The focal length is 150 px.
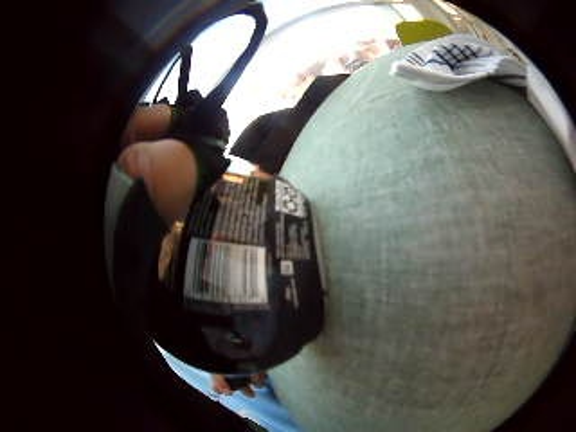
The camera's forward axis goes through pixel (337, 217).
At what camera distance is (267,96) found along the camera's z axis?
2.225ft
